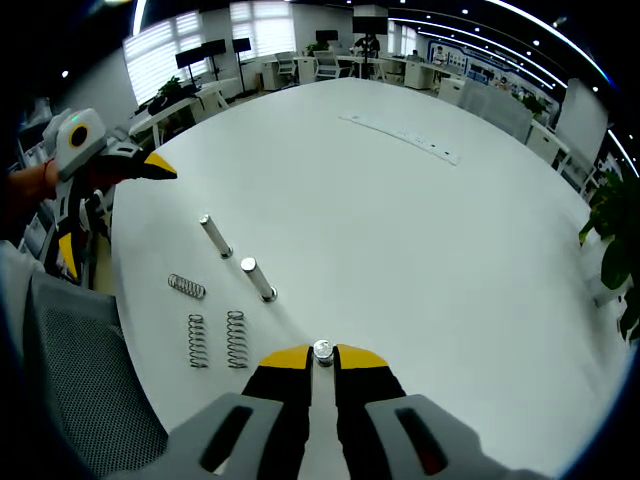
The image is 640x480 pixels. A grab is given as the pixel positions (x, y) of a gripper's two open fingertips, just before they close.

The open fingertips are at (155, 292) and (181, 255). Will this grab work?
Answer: No

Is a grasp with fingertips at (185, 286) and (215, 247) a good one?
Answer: No

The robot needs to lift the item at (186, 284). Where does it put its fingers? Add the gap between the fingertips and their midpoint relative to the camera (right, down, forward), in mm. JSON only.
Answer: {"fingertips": [[169, 305], [188, 262]], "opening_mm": 59, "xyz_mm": [-170, 42, 201]}

